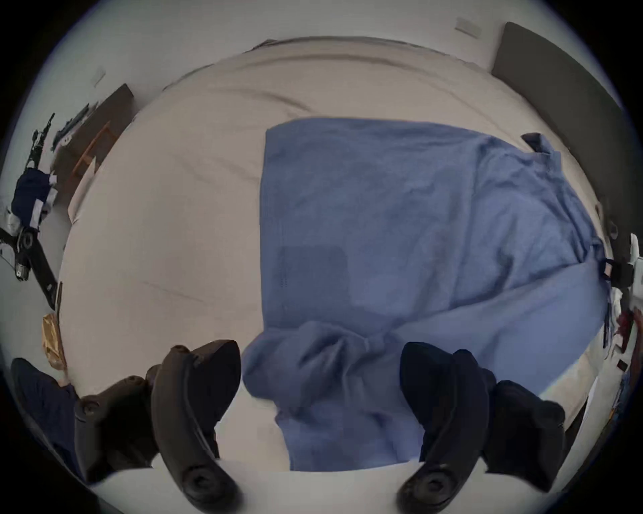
Let me know the depth of the spot at (413, 112). Measure in inches. Answer: As far as I can tell, the spot at (413, 112) is 7.8 in from the camera.
Estimate depth: the spot at (331, 209). Measure in inches. Answer: The depth of the spot at (331, 209) is 6.0 in.
Which of the spot at (470, 174) and the spot at (489, 236) is the camera farther from? Answer: Of the spot at (470, 174) and the spot at (489, 236), the more distant from the viewpoint is the spot at (470, 174).
In three-dimensional space, how far apart are the spot at (440, 112) and the spot at (331, 209) in inches? Answer: A string stretched from the spot at (440, 112) to the spot at (331, 209) would measure 10.3 in.
Can you tell how far the spot at (233, 230) is from the camera in inches? Answer: From where the picture was taken, the spot at (233, 230) is about 6.2 in away.
